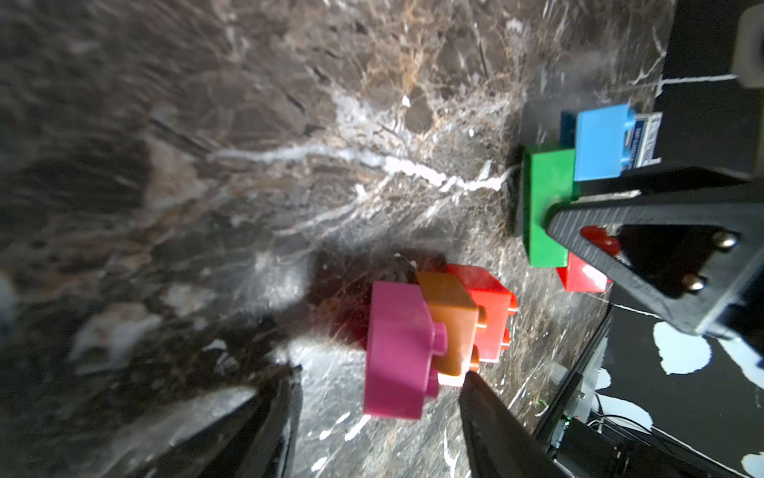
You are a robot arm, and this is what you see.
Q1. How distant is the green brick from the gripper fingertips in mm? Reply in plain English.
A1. I estimate 132 millimeters.

